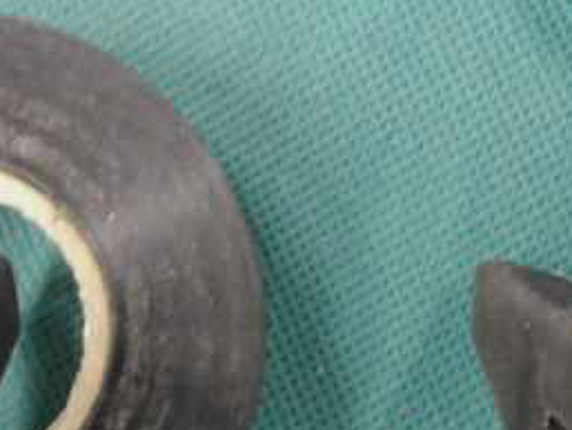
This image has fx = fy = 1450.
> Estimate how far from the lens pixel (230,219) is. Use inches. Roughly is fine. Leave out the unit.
6
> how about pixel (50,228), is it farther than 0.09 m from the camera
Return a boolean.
true
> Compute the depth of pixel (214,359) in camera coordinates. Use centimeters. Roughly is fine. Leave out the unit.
16
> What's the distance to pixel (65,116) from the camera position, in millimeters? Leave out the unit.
158
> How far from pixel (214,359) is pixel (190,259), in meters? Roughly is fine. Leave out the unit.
0.01
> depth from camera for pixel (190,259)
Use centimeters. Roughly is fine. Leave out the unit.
16
